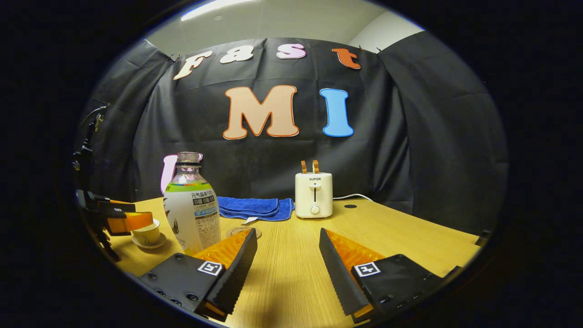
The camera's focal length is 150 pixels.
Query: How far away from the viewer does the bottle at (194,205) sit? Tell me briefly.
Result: Estimated at 4.4 inches.
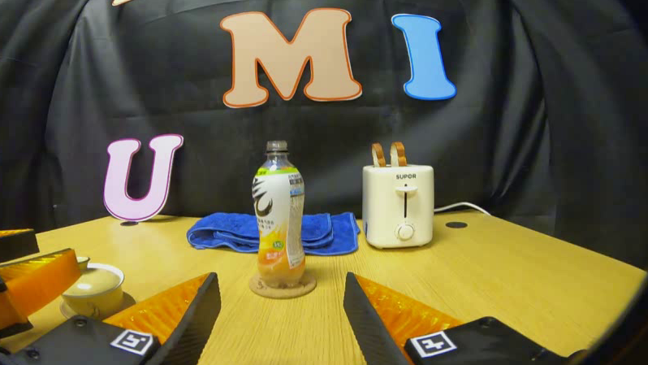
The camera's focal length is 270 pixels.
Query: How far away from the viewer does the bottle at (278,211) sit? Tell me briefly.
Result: Estimated at 12.1 inches.
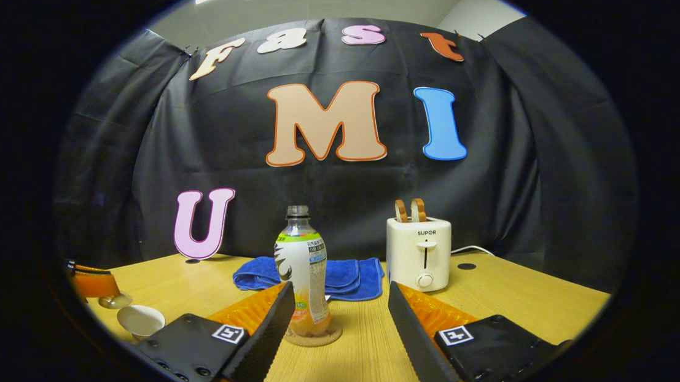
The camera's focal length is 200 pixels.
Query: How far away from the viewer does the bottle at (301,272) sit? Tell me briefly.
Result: Estimated at 8.2 inches.
